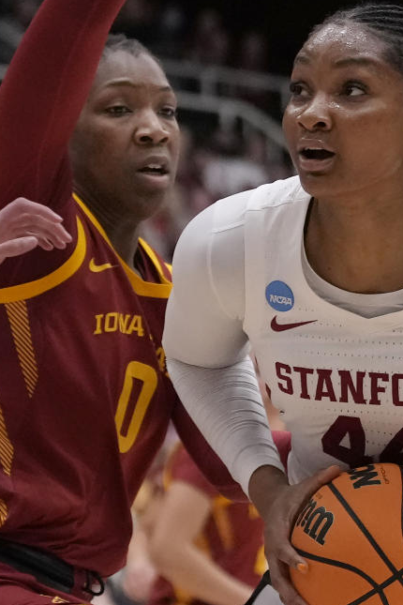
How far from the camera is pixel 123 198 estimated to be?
360 cm

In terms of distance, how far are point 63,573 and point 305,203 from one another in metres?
0.85

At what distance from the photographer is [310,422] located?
10.3ft

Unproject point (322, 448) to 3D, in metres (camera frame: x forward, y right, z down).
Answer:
(3.17, 0.22, 0.27)

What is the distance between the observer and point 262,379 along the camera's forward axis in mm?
3172

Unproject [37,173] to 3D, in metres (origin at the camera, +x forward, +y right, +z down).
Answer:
(3.34, -0.31, -0.25)

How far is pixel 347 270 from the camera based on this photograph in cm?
303

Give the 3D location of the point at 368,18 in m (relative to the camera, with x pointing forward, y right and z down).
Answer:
(3.06, 0.30, -0.50)

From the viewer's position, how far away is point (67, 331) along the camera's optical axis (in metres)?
3.35

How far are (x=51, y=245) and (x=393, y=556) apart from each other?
89 centimetres

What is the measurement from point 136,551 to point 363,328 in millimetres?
3853

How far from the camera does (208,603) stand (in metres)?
5.70

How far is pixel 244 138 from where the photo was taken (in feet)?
51.7

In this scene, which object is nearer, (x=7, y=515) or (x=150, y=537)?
(x=7, y=515)

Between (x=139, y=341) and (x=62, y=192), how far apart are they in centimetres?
34

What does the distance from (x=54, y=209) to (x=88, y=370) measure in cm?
33

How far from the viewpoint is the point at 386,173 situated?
9.75ft

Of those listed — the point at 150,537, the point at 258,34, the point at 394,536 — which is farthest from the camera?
the point at 258,34

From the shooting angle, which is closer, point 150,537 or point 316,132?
point 316,132

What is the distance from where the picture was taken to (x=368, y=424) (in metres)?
3.09

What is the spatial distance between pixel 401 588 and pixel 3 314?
3.19ft

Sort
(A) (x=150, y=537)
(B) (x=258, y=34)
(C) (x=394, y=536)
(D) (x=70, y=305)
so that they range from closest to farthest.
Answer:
(C) (x=394, y=536), (D) (x=70, y=305), (A) (x=150, y=537), (B) (x=258, y=34)
